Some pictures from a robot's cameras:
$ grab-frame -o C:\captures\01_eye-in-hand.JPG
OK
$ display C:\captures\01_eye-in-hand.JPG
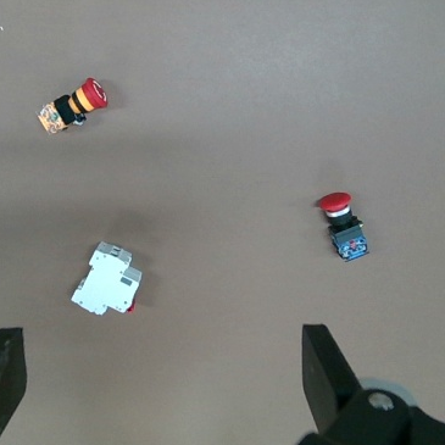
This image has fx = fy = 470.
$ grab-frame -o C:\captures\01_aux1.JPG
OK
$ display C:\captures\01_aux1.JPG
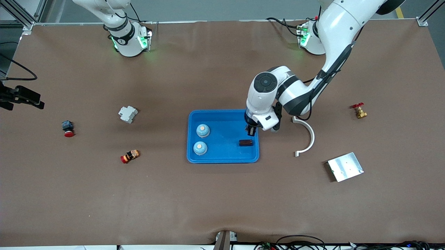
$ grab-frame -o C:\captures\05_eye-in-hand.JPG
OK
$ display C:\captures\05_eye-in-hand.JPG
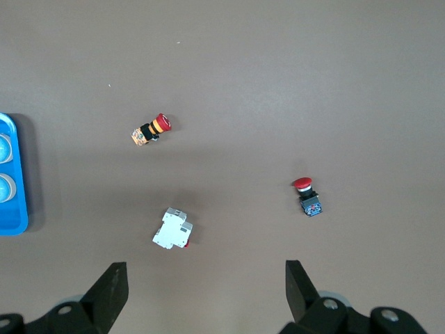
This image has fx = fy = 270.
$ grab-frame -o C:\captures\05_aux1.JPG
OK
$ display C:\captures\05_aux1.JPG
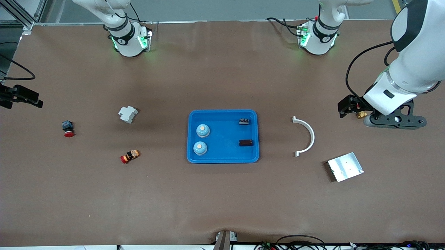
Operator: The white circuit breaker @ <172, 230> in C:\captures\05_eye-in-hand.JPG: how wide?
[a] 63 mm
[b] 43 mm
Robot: a
